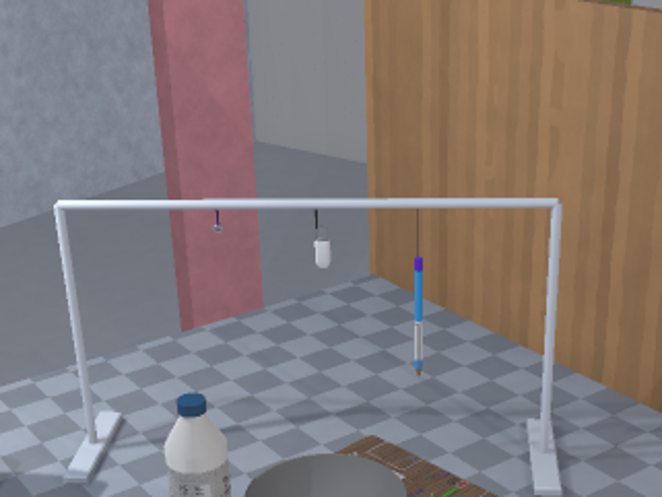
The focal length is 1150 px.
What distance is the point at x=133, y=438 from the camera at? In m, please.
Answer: 1.43 m
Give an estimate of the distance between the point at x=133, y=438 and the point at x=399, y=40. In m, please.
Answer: 0.71 m
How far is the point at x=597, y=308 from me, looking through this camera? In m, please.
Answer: 1.50 m
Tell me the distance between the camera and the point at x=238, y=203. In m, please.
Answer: 1.27 m
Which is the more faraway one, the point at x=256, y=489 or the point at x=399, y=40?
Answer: the point at x=399, y=40
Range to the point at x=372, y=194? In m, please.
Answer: 1.87 m
